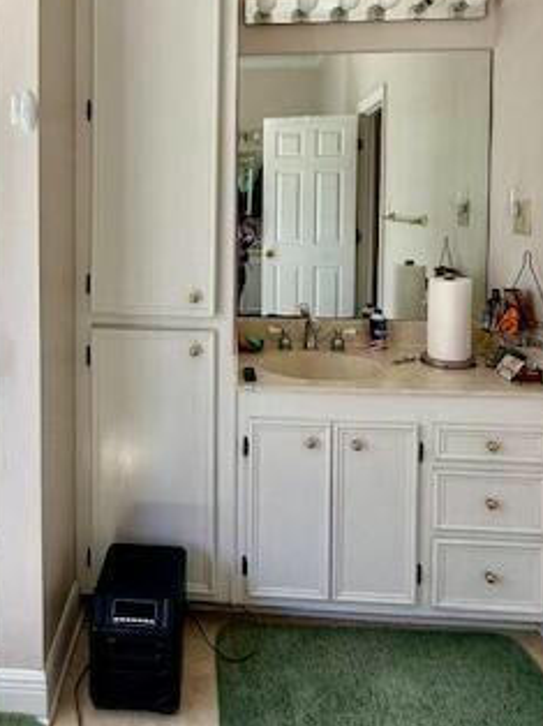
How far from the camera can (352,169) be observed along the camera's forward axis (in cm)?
244

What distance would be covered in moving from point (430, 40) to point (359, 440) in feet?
4.82

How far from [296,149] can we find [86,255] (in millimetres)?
927

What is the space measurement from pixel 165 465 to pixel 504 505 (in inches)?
41.0

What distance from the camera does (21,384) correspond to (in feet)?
5.42

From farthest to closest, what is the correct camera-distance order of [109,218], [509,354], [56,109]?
[509,354] > [109,218] > [56,109]

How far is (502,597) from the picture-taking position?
2.33m

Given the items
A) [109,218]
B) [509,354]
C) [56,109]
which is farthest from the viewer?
[509,354]

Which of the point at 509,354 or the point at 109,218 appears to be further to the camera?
the point at 509,354

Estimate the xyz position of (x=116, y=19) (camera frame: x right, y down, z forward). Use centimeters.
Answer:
(-46, -103, 180)

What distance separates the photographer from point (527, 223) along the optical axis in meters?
2.33

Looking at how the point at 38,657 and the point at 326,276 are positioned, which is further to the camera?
the point at 326,276

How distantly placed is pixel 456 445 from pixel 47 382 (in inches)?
49.1

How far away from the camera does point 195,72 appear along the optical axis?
1.85 m

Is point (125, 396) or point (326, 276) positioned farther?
point (326, 276)

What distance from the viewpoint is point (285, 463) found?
7.21 feet

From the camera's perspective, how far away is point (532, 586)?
2328 millimetres

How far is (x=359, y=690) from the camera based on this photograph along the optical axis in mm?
2089

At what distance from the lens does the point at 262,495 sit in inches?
87.3

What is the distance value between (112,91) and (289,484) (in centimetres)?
134

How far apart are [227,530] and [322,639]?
1.38 feet

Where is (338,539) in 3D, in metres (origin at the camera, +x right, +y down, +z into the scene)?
(0.19, 0.52, 2.26)

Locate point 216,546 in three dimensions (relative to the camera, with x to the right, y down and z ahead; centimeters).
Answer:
(-19, 56, 226)
